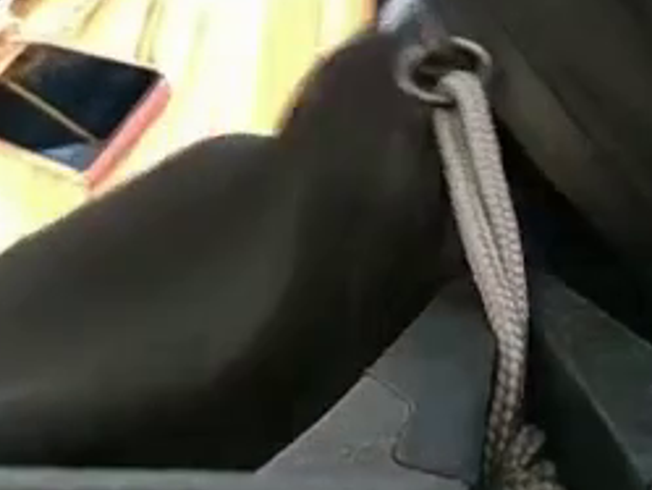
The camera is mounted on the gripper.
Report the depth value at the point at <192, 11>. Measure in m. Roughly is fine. 0.53 m.
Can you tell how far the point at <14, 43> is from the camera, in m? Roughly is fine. 0.62 m.
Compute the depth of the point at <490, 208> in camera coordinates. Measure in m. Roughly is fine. 0.10 m.
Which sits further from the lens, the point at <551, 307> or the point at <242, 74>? The point at <242, 74>.
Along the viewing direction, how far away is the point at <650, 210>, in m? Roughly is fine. 0.10 m.
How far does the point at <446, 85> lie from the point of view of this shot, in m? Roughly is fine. 0.11 m.
